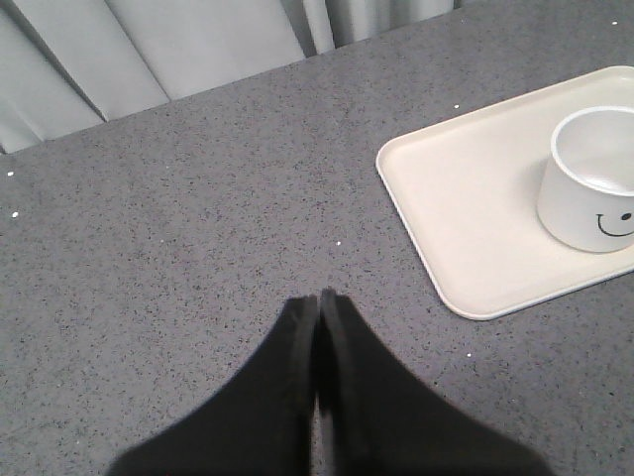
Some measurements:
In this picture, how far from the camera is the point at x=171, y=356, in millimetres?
436
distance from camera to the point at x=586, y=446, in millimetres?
336
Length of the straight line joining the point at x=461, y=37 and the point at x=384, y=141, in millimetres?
197
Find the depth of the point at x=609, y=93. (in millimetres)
514
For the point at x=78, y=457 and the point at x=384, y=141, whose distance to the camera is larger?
point at x=384, y=141
